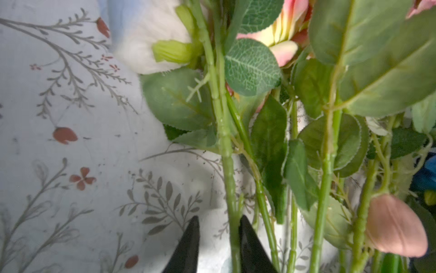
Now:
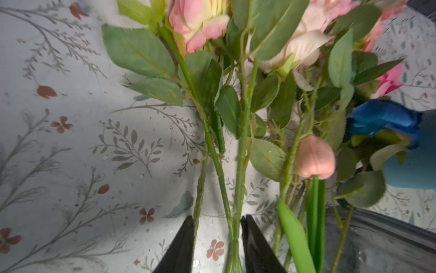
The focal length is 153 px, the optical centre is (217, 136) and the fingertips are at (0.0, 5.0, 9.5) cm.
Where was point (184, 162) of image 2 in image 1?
[226, 221]
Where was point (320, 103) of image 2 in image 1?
[395, 150]
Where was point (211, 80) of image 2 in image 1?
[266, 122]
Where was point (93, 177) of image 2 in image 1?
[120, 247]
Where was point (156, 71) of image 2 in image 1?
[200, 118]
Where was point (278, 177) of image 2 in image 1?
[339, 243]
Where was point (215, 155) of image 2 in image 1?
[266, 215]
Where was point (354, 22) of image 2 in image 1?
out of view
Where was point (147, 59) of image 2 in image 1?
[188, 104]
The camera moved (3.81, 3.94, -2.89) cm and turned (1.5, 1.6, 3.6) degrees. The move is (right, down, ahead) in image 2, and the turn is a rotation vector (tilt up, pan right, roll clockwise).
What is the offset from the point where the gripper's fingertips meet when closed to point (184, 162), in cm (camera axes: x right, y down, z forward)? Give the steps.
Match in image 1: (226, 221)
Lens distortion: small
Without the rotation = (226, 221) rotated by (-1.5, -1.6, -3.6) degrees = (227, 226)
Shift in y = 226 - 162 = 64 px
Pixels from centre = 226 - 136 = 90 px
Depth = (focal length · move down - pixels from centre · move ahead) / shift = (153 · 3.94 - 90 · (-2.89)) / 64 = (602.82 - (-260.1)) / 64 = 862.92 / 64 = 13.5 cm
Right of the camera = (x - centre x) · depth / focal length = (184 - 217) · 13.5 / 153 = -2.9 cm
Down from the camera = (y - centre y) · depth / focal length = (162 - 136) · 13.5 / 153 = 2.3 cm
From the fingertips = (right, down, depth) - fingertips = (-2.9, 2.3, 13.5) - (0.0, 5.0, 9.5) = (-2.9, -2.7, 4.0) cm
Between the fingers? no
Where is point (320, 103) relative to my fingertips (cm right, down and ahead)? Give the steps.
Match in image 1: (395, 150)
Lens distortion: small
Without the rotation = (395, 150) rotated by (-1.5, -1.6, -3.6) degrees = (386, 143)
Shift in x = 386 - 320 = 66 px
Pixels from centre = 386 - 217 = 169 px
Depth = (focal length · move right - pixels from centre · move ahead) / shift = (153 · 3.81 - 169 · (-2.89)) / 66 = (582.93 - (-488.41)) / 66 = 1071.34 / 66 = 16.2 cm
Right of the camera ≈ 10.9 cm
Down from the camera ≈ -3.3 cm
From the fingertips = (right, down, depth) - fingertips = (10.9, -3.3, 16.2) - (0.0, 5.0, 9.5) = (10.9, -8.3, 6.7) cm
Between the fingers? no
